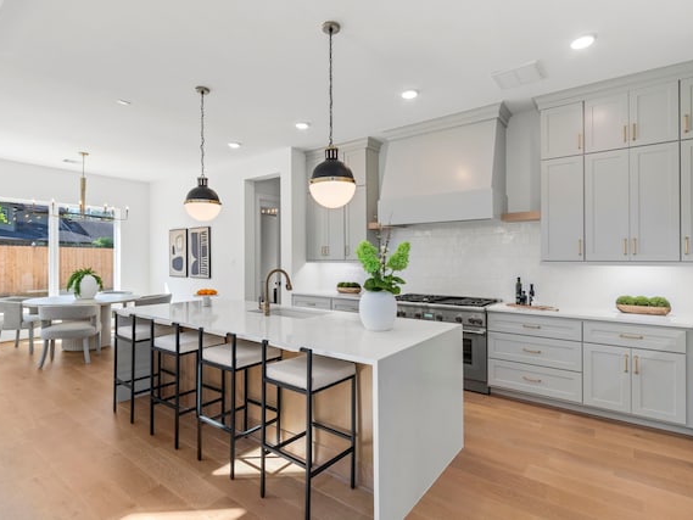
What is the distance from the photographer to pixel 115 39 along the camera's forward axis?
2.65 m

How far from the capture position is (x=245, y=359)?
2426mm

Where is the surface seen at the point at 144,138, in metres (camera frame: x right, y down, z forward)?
(-2.48, -1.50, 4.83)

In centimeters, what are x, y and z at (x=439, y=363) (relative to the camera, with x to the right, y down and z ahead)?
(54, 60, 225)

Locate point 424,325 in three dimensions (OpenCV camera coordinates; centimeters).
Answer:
(51, 43, 250)

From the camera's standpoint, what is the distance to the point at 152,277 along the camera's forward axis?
7.59 meters

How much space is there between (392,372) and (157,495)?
1538mm

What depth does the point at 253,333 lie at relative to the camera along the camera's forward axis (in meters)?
2.31

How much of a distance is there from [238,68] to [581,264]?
10.9 ft

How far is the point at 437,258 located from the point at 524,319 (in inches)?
51.7

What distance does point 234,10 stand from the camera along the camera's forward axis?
7.65 feet

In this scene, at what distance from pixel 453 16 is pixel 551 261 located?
2.25 m

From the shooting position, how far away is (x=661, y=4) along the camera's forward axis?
7.21 feet

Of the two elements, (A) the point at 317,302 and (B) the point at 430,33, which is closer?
(B) the point at 430,33

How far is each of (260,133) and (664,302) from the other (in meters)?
4.31

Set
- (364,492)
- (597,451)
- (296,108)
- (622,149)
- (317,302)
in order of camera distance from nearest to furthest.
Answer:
(364,492) < (597,451) < (622,149) < (296,108) < (317,302)

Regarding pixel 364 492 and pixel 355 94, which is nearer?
pixel 364 492

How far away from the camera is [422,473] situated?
6.76 ft

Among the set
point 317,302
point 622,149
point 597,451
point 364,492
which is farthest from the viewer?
point 317,302

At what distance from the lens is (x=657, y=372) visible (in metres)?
2.87

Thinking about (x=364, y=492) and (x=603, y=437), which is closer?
(x=364, y=492)

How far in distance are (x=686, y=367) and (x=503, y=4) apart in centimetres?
279

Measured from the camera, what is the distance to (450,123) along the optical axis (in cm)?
402
